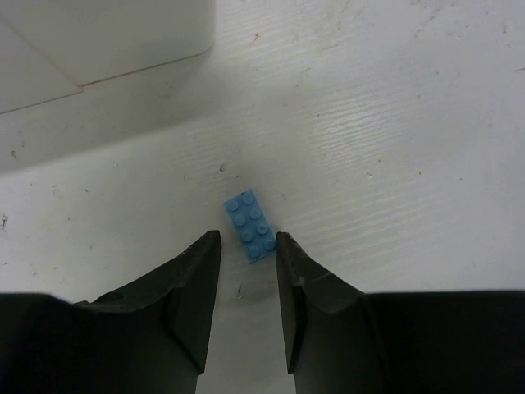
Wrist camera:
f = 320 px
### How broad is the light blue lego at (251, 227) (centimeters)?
About 1.6 centimeters, judging by the image.

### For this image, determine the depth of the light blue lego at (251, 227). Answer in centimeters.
15.5 centimeters, roughly.

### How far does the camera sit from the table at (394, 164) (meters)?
0.161 meters.

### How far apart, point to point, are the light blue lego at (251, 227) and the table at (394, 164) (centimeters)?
It's about 7.9 centimeters.

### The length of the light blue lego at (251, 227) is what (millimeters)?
Approximately 33 millimeters.

